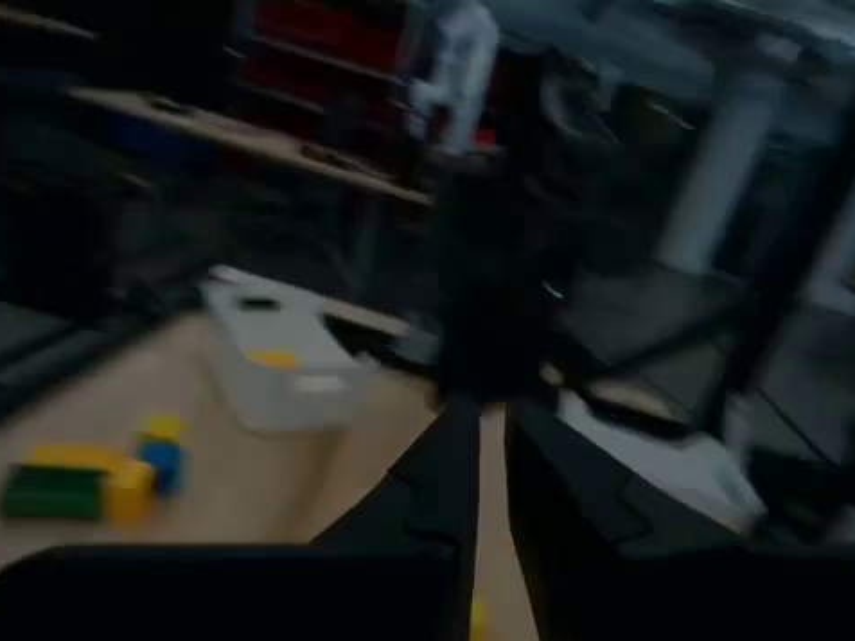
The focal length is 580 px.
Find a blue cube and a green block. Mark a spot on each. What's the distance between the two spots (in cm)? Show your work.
Blue cube: pixel (160, 455), depth ≈ 45.9 cm
Green block: pixel (49, 492), depth ≈ 40.3 cm
Offset across the image ≈ 5.4 cm
Depth offset = 45.9 − 40.3 = 5.6 cm
Straight-line distance = √(offset across the image² + depth offset²) = √(5.4² + 5.6²) = 7.8 cm
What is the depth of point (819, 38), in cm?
417.3
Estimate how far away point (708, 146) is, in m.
4.458
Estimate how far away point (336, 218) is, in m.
3.558
